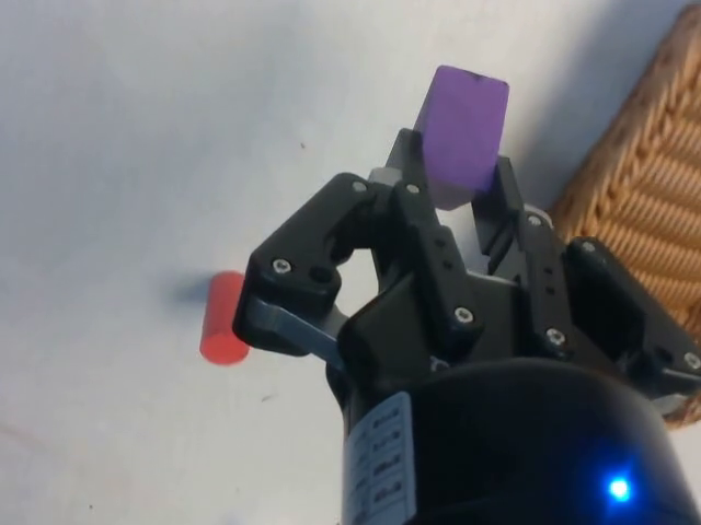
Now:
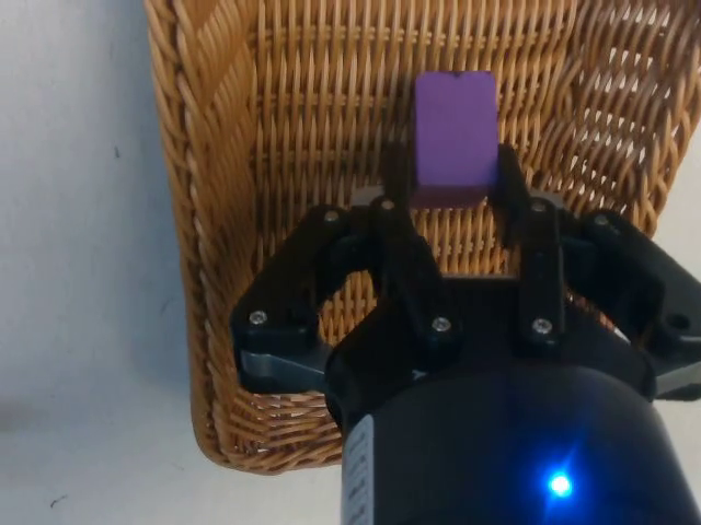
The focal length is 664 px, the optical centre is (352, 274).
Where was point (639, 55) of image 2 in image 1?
out of view
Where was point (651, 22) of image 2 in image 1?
out of view
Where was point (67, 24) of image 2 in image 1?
[520, 85]
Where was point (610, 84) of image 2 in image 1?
out of view
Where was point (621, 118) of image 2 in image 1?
out of view
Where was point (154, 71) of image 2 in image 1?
[626, 148]
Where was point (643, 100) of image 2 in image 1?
out of view
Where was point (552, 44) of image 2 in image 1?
out of view
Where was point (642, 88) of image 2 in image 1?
out of view
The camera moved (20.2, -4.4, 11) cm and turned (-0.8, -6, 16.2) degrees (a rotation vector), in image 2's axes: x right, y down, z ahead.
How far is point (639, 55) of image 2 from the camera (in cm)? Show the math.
Same point in image 1: out of view, so can't triangulate
Estimated depth ≈ 26.8 cm
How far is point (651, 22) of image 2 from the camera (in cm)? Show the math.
Same point in image 1: out of view, so can't triangulate
Estimated depth ≈ 26.2 cm
